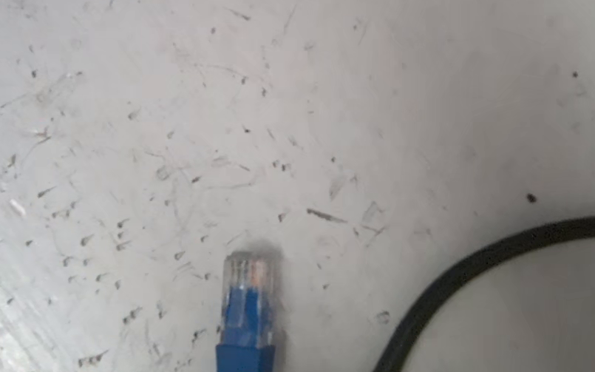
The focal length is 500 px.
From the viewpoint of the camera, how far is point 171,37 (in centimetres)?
13.7

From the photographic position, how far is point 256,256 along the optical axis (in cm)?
13.5

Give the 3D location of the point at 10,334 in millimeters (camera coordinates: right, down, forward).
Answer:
(-72, 35, 126)

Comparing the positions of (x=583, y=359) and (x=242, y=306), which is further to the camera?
(x=583, y=359)

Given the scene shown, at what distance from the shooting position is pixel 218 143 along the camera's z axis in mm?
137

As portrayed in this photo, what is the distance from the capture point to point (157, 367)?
13.1 centimetres

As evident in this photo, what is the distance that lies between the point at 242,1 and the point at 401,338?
0.323 feet

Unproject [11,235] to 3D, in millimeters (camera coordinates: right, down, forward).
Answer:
(-73, 12, 128)

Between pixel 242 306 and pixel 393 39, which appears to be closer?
pixel 242 306

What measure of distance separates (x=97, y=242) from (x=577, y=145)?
0.14m

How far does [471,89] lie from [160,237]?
9.9 centimetres

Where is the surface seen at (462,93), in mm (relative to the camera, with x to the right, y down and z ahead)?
(49, -26, 149)

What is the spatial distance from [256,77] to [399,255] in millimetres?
62

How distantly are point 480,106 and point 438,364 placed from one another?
0.07 metres

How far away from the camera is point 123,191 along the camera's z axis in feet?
0.43

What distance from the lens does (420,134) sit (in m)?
0.15

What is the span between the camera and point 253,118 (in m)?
0.14

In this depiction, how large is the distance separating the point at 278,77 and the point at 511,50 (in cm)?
7.2

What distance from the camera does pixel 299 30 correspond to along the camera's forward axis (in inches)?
5.62

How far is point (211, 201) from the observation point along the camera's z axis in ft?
0.45
